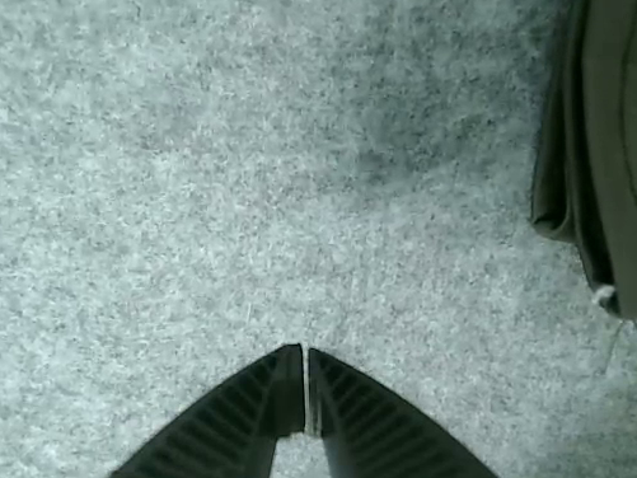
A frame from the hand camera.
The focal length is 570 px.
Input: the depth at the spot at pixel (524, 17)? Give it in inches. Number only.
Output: 6.0
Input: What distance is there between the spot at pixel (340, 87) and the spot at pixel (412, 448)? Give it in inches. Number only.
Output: 4.0
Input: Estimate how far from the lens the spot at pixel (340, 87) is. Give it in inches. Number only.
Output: 6.3
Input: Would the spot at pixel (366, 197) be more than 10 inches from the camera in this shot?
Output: No.
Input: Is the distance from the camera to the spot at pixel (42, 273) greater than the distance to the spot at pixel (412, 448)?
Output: Yes.
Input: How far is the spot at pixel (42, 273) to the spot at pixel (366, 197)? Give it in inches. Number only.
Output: 4.1
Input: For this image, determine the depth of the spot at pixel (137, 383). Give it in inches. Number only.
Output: 7.7
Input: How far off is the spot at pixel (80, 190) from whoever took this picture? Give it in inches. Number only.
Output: 6.8
